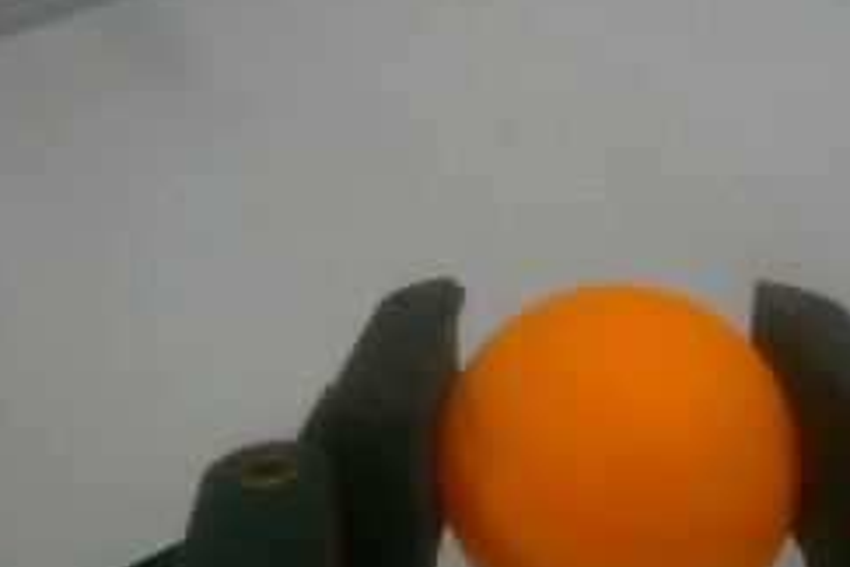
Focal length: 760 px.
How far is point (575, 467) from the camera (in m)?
0.073
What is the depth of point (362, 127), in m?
0.242
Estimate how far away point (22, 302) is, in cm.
20.2
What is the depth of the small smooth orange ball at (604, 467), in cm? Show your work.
Physical size ~ 3.7 cm
Edge pixels: (442, 467), (795, 467)
Size in pixels = 795 - 442 = 353 px
Distance = focal length * physical size / size in pixels = 760 * 3.7 / 353 = 8.0 cm
